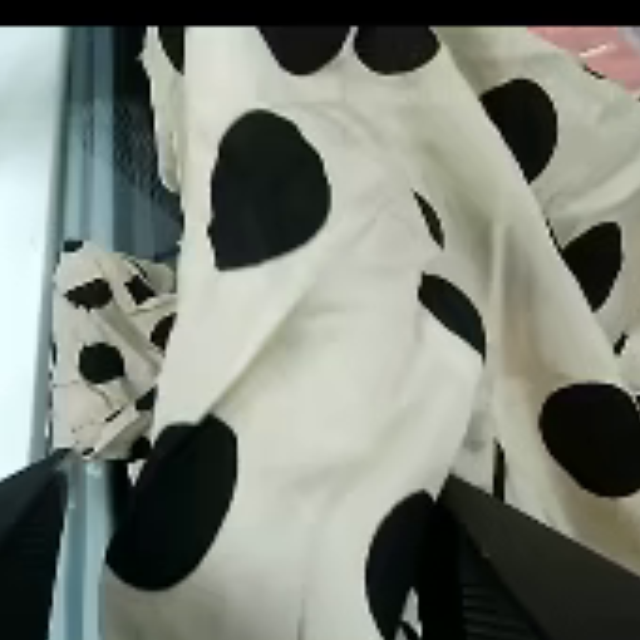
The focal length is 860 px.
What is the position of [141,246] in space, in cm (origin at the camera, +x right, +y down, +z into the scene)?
(-11.3, -4.7, 54.4)

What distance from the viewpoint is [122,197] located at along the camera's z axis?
571mm

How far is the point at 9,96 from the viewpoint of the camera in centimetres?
67.3

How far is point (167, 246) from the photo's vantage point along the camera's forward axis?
1.760 feet

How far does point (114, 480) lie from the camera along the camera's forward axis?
0.425 m

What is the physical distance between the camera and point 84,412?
41.4 cm

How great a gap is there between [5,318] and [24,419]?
0.084 meters

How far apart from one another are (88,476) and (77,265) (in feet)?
0.392

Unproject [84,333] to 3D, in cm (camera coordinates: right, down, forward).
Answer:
(-12.1, 0.6, 43.7)

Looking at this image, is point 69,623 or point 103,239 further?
point 103,239

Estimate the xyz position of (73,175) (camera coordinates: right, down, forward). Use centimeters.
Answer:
(-17.0, -10.0, 59.0)

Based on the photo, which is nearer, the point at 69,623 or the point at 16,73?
the point at 69,623

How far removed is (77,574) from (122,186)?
11.01 inches

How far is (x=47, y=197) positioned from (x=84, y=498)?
0.798 feet

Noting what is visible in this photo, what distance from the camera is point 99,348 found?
0.432 m

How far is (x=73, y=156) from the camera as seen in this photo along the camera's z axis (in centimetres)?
60.4

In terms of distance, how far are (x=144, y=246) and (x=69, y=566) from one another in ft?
0.721

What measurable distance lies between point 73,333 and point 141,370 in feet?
0.149

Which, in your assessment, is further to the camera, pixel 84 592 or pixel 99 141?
pixel 99 141

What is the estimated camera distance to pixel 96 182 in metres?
0.581

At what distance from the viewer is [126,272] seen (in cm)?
45.7
